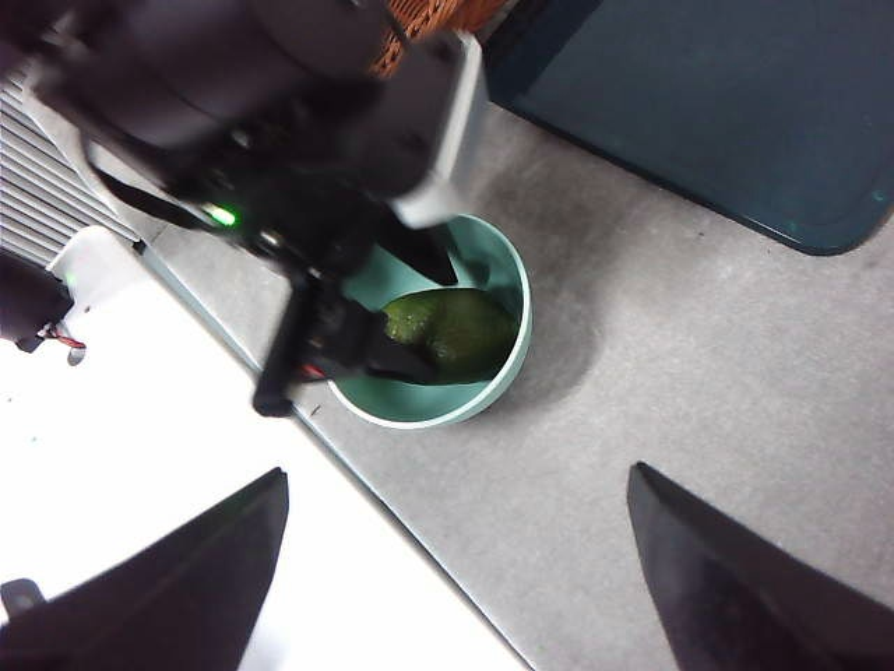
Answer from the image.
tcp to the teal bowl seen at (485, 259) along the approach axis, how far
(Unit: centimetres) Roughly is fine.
24
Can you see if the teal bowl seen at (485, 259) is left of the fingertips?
No.
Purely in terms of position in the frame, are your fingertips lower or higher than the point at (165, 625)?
Higher.
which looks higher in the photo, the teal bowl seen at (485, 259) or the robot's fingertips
The teal bowl seen at (485, 259).
